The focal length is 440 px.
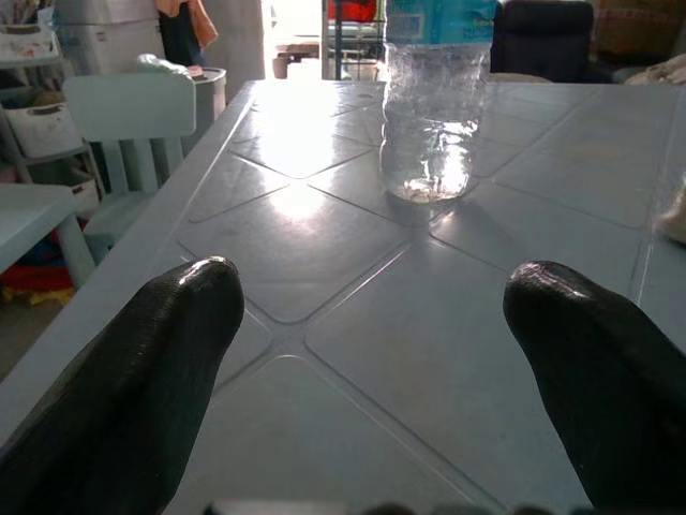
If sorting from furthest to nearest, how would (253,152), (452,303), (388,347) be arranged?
1. (253,152)
2. (452,303)
3. (388,347)

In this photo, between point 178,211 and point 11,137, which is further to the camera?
point 11,137

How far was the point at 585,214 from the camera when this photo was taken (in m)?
0.290

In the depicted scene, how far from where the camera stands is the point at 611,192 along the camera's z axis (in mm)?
327

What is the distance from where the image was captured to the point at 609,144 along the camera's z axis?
1.439 feet

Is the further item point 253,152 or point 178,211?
point 253,152

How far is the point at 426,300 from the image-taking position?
202 mm

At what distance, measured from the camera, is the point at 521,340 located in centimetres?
9.8

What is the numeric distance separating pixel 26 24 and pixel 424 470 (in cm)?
155.8

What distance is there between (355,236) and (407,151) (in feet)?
0.235

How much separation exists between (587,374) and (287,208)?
23.3 cm

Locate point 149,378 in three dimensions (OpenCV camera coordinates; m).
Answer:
(-0.028, 0.017, 0.061)

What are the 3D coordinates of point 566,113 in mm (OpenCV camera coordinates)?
(278, -184, 556)

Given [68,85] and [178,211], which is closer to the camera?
[178,211]

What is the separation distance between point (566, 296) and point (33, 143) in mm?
1596

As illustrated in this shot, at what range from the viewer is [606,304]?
2.99 inches

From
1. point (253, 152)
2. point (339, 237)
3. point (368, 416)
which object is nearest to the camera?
point (368, 416)

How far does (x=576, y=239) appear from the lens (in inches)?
10.20

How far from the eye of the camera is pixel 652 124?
0.510 m

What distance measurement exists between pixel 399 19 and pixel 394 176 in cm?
9.4

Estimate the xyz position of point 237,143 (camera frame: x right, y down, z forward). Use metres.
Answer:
(-0.105, -0.108, 0.412)

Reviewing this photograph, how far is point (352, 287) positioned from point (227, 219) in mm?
105

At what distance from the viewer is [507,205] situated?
0.982 ft
